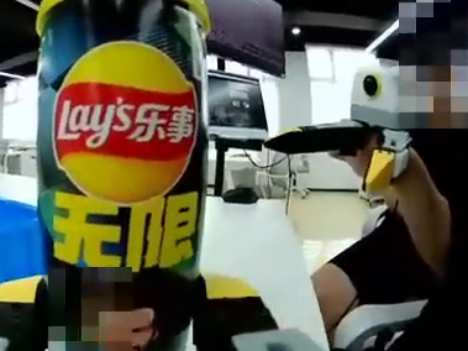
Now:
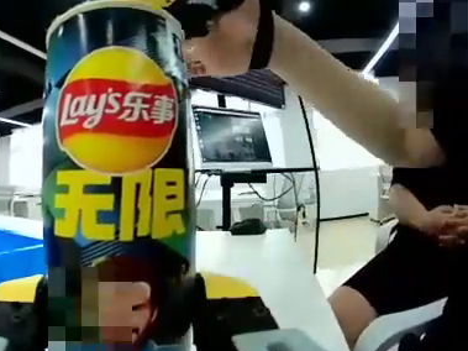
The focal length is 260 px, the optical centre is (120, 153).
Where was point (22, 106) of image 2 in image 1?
[17, 59]
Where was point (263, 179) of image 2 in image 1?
[258, 148]
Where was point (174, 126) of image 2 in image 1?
[192, 143]
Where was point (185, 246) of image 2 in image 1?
[192, 265]
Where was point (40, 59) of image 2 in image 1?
[36, 13]
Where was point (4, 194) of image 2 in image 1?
out of view
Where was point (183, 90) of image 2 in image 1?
moved
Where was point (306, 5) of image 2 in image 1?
out of view
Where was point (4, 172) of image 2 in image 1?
out of view
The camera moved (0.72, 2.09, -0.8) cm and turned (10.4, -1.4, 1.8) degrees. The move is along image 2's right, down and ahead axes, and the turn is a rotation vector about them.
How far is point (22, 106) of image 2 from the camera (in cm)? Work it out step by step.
In image 1: (17, 59)
Lens distortion: too large to triangulate
Depth ≈ 546.3 cm
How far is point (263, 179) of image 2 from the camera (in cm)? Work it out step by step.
In image 1: (258, 148)
Lens distortion: too large to triangulate
Depth ≈ 72.2 cm
